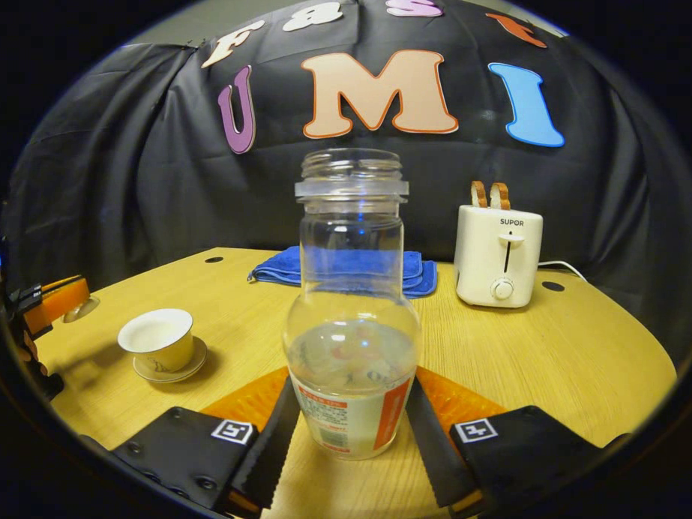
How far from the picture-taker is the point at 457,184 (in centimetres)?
46.4

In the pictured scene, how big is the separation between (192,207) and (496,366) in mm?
964

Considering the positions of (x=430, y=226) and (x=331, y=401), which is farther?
(x=430, y=226)

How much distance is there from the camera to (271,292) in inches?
16.48

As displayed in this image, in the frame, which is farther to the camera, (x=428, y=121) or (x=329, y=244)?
(x=428, y=121)

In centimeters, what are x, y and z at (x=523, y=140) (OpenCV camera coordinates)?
(39.6, -31.0, 36.2)

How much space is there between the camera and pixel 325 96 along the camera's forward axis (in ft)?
1.531

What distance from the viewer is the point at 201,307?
0.347 m

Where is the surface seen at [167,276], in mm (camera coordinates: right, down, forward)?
(-482, 48, 512)

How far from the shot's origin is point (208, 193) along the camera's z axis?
68.4 cm

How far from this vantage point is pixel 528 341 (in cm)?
21.5

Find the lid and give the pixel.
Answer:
(78,310)

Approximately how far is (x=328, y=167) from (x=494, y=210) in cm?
29.7

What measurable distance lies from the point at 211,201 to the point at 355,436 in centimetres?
82.5

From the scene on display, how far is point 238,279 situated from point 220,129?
0.550 m

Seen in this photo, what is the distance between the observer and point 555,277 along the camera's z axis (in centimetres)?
41.0

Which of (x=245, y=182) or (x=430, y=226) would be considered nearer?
(x=430, y=226)

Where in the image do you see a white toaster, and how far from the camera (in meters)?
(498, 254), 0.282 meters

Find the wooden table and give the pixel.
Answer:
(549, 363)

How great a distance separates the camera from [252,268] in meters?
0.564
